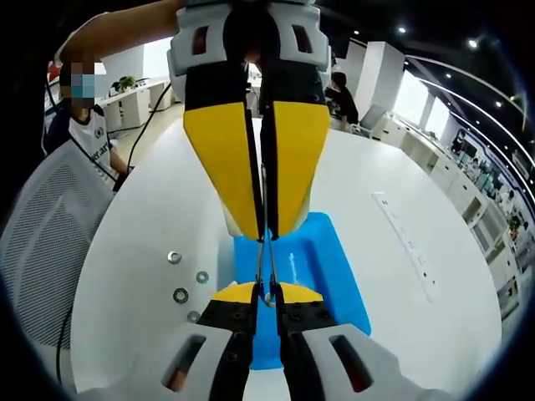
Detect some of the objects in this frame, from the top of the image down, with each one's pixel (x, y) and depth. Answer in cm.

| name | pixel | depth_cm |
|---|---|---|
| white cabinet | [155, 91] | 261.4 |
| white cabinet | [135, 105] | 204.6 |
| gray mesh chair | [375, 113] | 168.1 |
| white cabinet | [392, 134] | 241.2 |
| blue plastic tray | [313, 256] | 23.3 |
| metal washer | [173, 257] | 20.0 |
| metal washer | [201, 276] | 19.1 |
| metal washer | [184, 291] | 17.2 |
| metal washer | [193, 317] | 15.3 |

